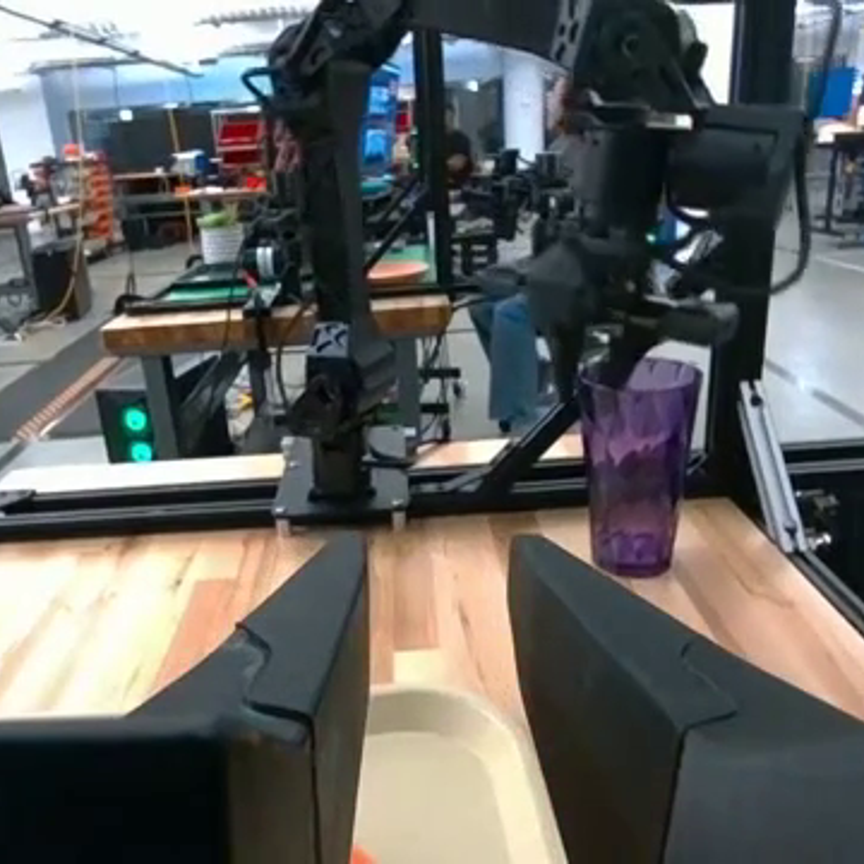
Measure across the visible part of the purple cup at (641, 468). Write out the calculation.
Physical span ≈ 7.4 cm
Edges: (589, 468), (687, 468)
Span in pixels = 687 − 589 = 98 px
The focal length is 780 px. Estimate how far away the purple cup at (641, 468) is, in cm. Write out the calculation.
Distance = focal length × physical span ÷ span in pixels = 780 × 7.4 ÷ 98 = 58.9 cm
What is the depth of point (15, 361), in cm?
454.2
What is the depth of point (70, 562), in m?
0.692
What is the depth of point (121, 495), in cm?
77.7
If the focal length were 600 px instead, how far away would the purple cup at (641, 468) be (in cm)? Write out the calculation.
Distance = focal length × physical span ÷ span in pixels = 600 × 7.4 ÷ 98 = 45.3 cm
